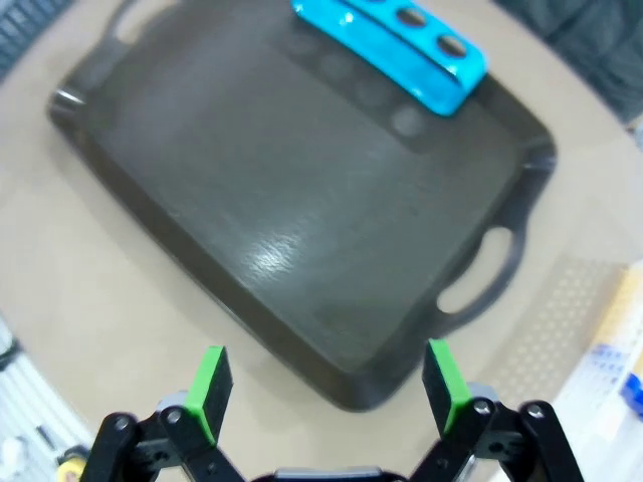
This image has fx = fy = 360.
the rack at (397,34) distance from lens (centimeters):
24
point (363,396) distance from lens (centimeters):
24
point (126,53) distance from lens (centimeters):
29
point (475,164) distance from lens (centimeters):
28
